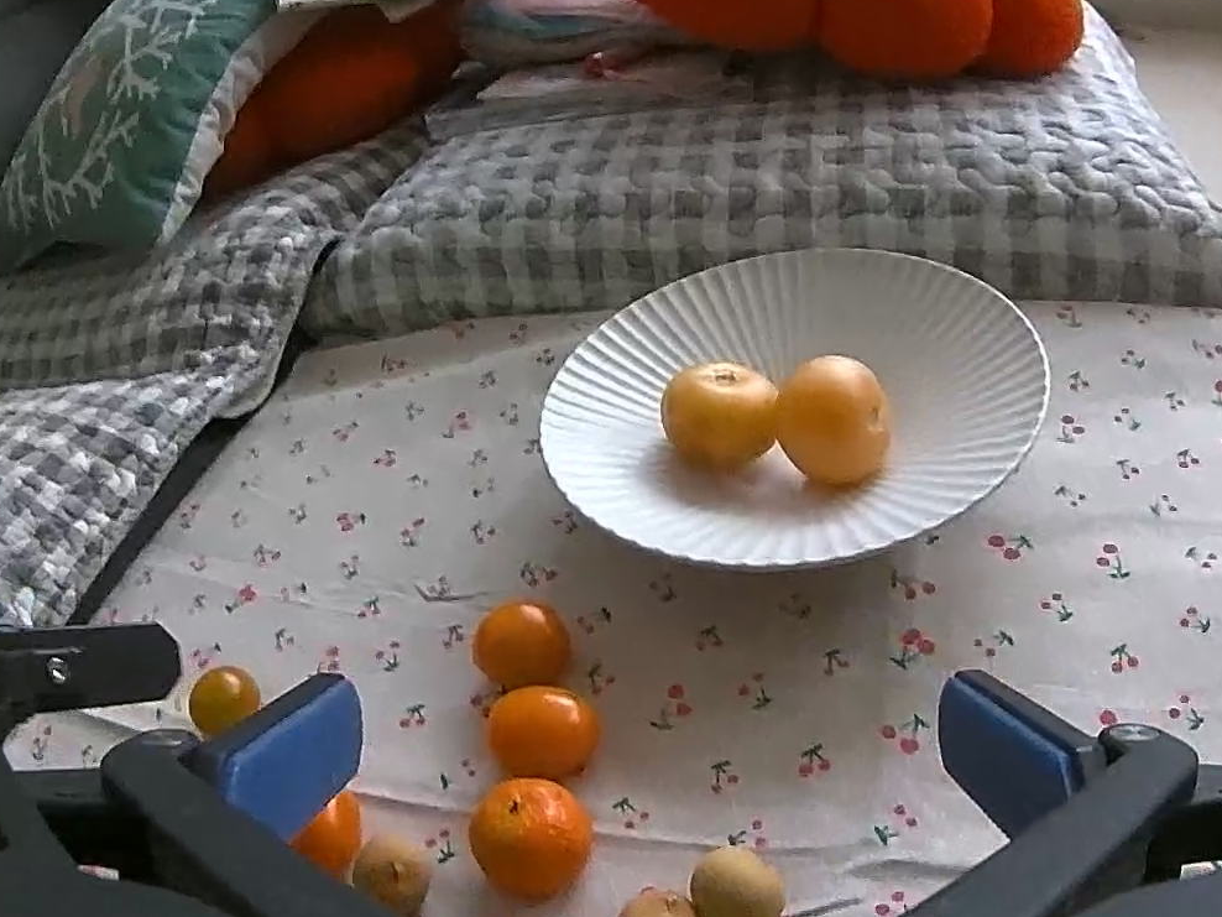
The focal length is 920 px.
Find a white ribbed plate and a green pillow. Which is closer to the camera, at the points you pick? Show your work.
White ribbed plate: at (962, 366), depth ≈ 37.9 cm
Green pillow: at (110, 165), depth ≈ 56.6 cm
Depths: 37.9 < 56.6
Closer to the camera: white ribbed plate
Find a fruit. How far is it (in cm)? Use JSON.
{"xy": [529, 829], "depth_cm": 26.0}
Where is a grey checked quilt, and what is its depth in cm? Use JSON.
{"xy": [1051, 187], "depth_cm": 44.1}
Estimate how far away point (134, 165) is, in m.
0.565
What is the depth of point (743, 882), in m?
0.240
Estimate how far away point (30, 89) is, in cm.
79.2
